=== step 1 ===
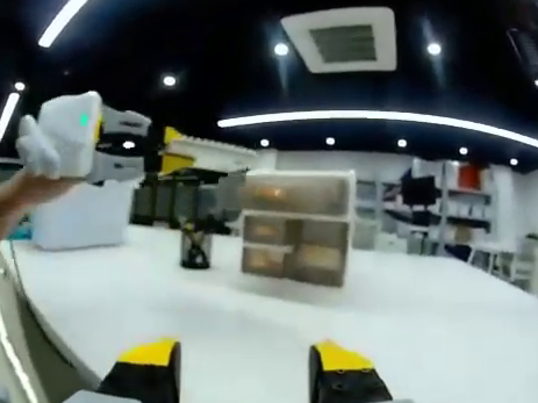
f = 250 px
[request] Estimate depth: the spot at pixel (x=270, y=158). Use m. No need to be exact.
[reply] 6.1
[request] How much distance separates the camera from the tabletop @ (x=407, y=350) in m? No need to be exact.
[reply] 0.2
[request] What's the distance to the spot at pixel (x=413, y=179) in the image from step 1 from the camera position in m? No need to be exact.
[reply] 2.8
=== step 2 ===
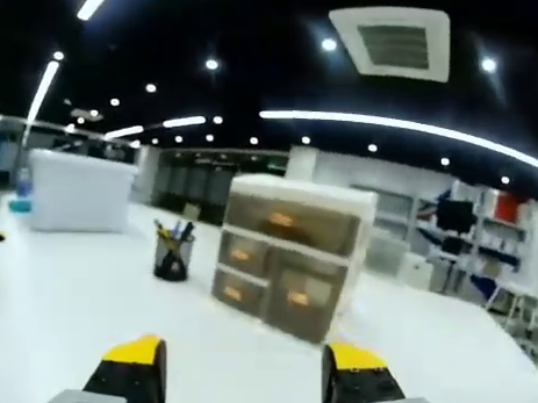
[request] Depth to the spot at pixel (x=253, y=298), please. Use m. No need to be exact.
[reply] 0.4
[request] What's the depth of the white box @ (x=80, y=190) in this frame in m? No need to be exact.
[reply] 0.6
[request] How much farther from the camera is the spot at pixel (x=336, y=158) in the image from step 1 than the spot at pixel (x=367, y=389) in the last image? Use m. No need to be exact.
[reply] 5.5
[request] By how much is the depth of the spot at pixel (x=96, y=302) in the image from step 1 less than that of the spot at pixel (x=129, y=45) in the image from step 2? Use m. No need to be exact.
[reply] 2.4
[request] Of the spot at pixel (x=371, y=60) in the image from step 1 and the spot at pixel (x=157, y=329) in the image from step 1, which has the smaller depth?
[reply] spot at pixel (x=157, y=329) in the image from step 1
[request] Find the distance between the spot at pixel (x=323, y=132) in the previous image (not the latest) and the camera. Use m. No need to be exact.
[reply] 5.2
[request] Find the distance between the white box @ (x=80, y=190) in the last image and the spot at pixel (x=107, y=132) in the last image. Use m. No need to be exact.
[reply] 6.2
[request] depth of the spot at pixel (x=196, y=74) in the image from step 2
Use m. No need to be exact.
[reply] 3.5
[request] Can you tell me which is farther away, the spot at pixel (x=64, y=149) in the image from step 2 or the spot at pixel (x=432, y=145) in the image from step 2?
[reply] spot at pixel (x=64, y=149) in the image from step 2
